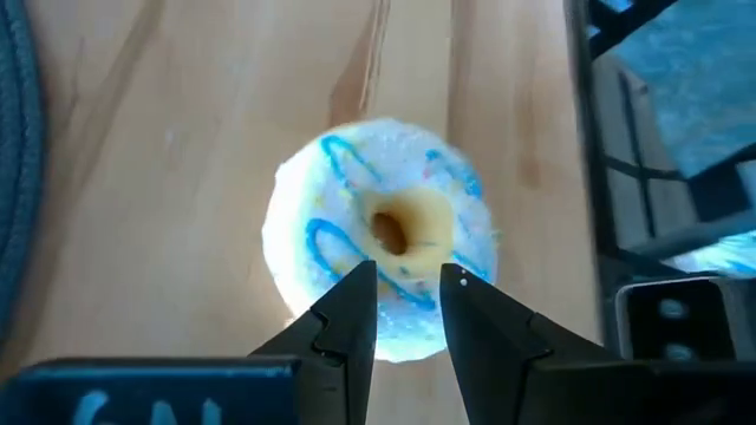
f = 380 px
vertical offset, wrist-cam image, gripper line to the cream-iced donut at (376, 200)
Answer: Up: 0.018 m.
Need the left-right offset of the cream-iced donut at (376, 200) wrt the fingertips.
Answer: Left: 0.012 m.
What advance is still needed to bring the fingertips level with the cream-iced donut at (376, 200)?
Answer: 0.022 m.
